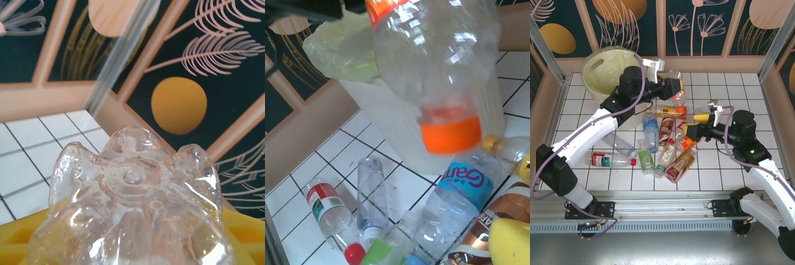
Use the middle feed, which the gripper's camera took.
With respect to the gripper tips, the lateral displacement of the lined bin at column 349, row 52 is 25 millimetres to the left.
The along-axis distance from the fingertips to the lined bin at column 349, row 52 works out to 248 millimetres.
